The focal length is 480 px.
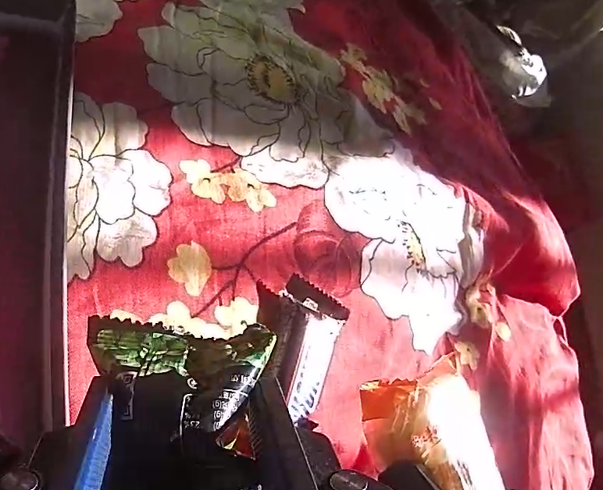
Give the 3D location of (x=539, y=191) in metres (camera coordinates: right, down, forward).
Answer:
(0.257, -0.057, 0.470)

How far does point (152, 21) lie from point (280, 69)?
9.2 cm

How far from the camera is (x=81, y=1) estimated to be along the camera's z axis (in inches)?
9.96

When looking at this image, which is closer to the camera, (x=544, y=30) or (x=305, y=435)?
(x=305, y=435)

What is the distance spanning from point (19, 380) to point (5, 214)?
0.072m

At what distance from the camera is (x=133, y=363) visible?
113 millimetres

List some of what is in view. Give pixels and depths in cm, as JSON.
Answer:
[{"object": "dark snack packet", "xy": [188, 435], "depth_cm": 10.6}]

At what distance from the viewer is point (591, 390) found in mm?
1311

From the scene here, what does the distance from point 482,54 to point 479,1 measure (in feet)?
1.027

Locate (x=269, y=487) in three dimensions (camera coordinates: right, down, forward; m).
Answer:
(-0.005, 0.048, 0.087)

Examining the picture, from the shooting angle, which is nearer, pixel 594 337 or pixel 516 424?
pixel 516 424

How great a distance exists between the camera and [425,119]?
411 mm

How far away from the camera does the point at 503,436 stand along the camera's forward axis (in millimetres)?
294

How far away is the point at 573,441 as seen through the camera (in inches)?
14.09

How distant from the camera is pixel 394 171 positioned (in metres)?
0.308

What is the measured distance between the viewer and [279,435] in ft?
0.315

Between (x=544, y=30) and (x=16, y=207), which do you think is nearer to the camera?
(x=16, y=207)

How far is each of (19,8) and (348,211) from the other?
0.216 meters
